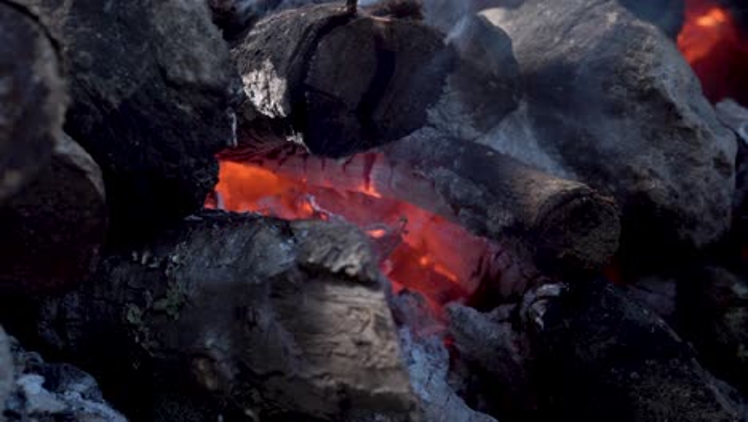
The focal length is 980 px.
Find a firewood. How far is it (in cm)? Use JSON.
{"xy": [470, 194], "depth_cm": 73.9}
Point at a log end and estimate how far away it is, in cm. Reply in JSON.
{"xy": [577, 230], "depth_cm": 68.6}
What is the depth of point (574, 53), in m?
0.837
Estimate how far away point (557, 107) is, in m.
0.841
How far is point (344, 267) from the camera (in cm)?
55.2
